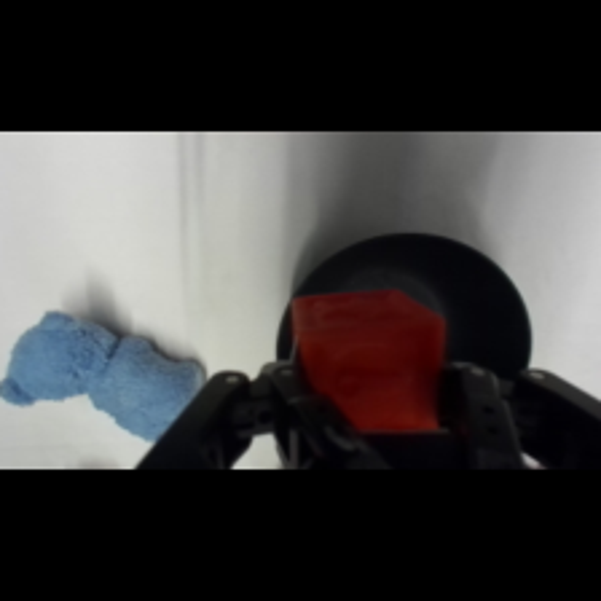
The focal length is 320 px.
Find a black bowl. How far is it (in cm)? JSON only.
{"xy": [484, 309], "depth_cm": 23.7}
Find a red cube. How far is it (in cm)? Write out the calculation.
Pixel: (379, 358)
Endpoints: (301, 360), (441, 360)
Size in the image = 441 − 301 = 140 px
Real size ≈ 5.1 cm
Distance from the camera = focal length × real size ÷ size in the image = 320 × 5.1 ÷ 140 = 11.7 cm
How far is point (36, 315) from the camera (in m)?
0.317
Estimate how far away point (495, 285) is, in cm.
21.4
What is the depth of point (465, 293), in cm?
24.5
